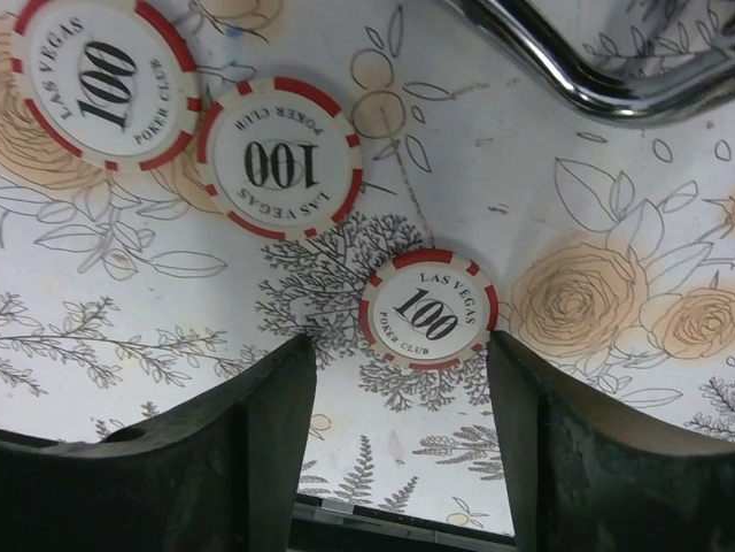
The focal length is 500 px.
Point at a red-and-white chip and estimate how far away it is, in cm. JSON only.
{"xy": [106, 75], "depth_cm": 11.1}
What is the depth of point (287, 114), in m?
0.115
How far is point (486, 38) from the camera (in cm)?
10.9
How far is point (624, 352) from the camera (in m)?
0.156
